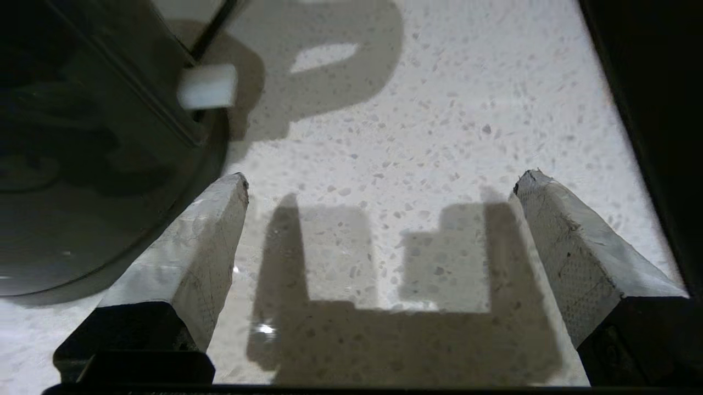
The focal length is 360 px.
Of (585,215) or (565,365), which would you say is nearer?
(585,215)

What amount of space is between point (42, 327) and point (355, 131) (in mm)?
164

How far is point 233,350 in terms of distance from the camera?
0.139m

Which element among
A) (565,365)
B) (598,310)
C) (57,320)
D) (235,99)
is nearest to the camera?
(598,310)

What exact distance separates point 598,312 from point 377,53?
0.166 meters

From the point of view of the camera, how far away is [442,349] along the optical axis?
5.10 inches

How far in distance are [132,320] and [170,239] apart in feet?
0.082

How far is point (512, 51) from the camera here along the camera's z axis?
0.186 metres

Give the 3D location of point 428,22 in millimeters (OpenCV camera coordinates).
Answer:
(44, -103, 204)

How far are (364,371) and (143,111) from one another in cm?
12.0

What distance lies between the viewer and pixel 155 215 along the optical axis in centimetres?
15.1

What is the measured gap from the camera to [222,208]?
102 mm

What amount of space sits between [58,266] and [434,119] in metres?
0.171

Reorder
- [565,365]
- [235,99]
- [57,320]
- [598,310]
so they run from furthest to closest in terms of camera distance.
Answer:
[235,99]
[57,320]
[565,365]
[598,310]

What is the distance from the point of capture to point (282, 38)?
21.5 centimetres

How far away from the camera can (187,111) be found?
0.470 ft

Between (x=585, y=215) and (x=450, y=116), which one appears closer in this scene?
(x=585, y=215)

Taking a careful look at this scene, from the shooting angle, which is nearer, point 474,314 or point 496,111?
point 474,314

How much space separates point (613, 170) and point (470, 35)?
10.1cm

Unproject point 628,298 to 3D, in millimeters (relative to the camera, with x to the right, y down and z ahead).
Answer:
(56, 19, 72)

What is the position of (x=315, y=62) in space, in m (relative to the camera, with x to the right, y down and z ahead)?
(-0.020, -0.080, 0.202)

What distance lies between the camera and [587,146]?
6.14 inches

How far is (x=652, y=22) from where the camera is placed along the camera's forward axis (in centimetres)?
17.9
